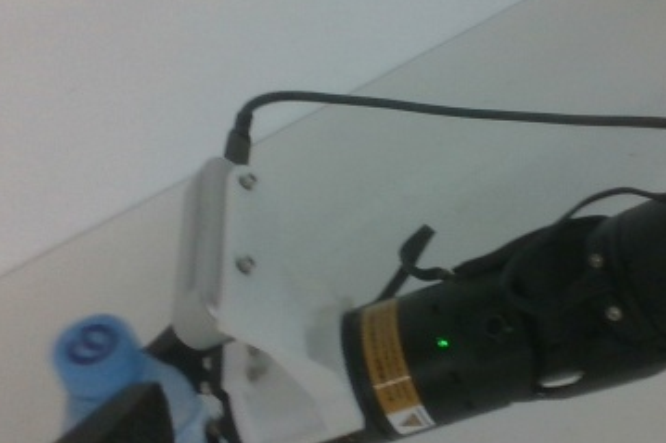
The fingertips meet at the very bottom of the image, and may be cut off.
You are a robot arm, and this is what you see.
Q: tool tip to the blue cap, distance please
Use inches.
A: 9.5 inches
